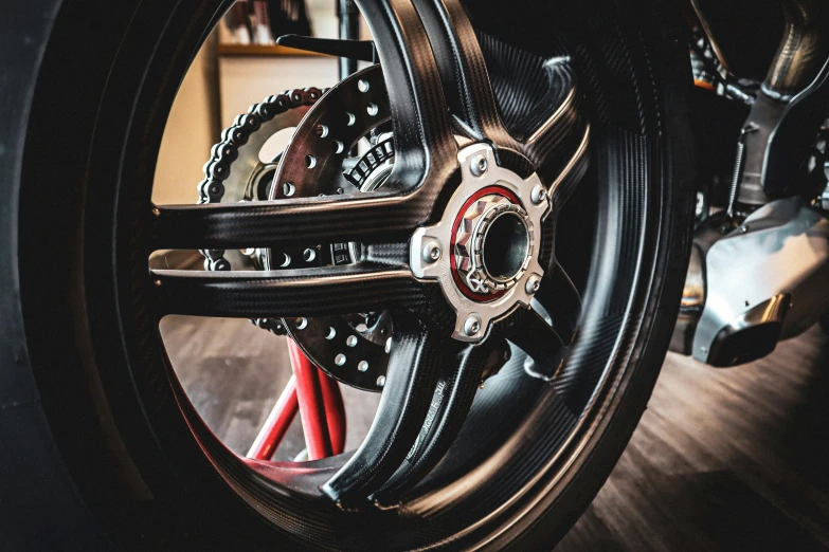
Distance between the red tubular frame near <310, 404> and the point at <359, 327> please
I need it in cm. Around 13.9 centimetres.
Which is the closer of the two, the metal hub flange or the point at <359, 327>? I'd say the metal hub flange.
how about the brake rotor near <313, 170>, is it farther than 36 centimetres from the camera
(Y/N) Y
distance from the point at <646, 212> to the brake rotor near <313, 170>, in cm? The distance is about 28.3 centimetres.
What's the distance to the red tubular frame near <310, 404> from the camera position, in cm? It's roughly 83.4 centimetres from the lens.
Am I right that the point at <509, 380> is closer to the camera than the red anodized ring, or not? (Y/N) N
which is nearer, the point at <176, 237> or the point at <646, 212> The point at <176, 237>, by the look of it.
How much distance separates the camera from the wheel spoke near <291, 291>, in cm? Somewhere near 53.1 centimetres.
